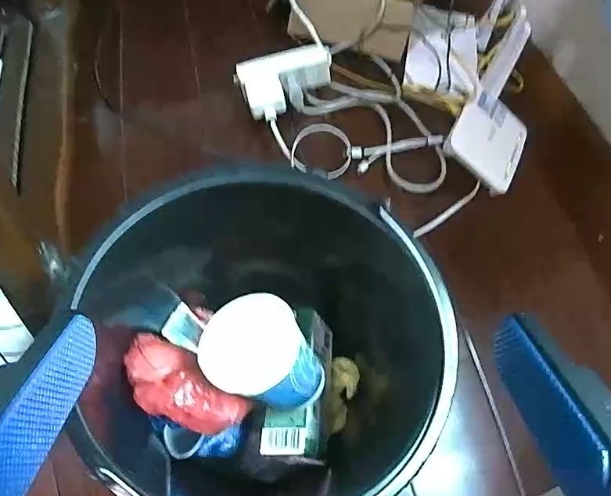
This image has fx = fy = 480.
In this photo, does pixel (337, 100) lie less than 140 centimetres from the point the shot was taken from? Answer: yes
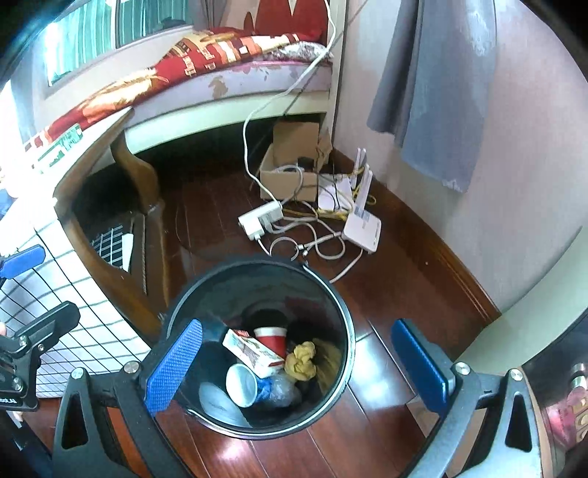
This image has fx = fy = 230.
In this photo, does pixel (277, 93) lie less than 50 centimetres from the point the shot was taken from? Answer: no
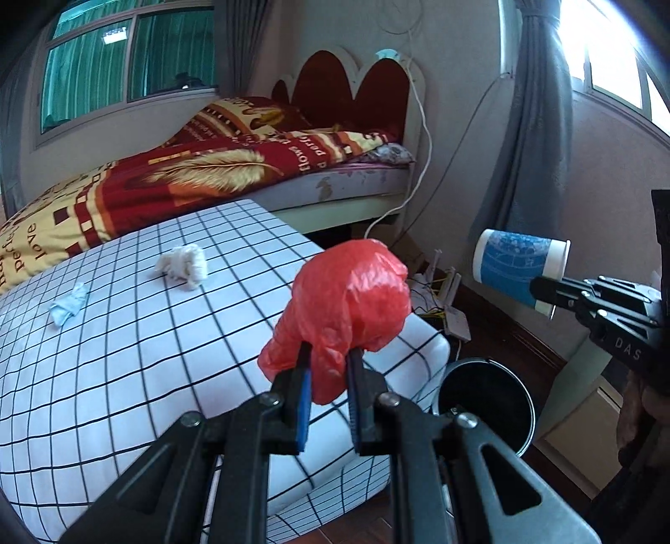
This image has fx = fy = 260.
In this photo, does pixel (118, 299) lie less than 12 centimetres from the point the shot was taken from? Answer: no
